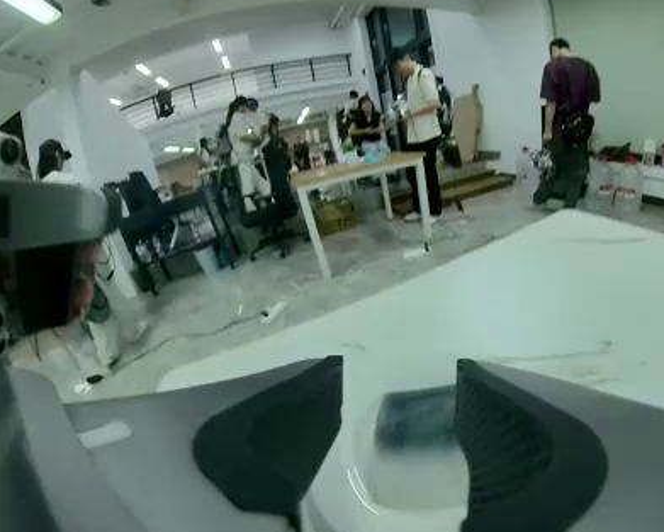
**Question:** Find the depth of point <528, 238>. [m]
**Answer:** Maybe 0.328 metres.

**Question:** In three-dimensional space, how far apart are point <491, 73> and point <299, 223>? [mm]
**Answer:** roughly 3565 millimetres

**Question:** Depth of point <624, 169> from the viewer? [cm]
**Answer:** Depth: 125.7 centimetres.

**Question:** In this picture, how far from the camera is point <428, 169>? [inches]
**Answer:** Looks like 89.4 inches.

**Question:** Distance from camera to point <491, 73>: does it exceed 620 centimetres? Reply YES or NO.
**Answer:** NO

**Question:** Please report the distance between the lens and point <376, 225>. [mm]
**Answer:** The camera is 2832 millimetres from point <376, 225>.

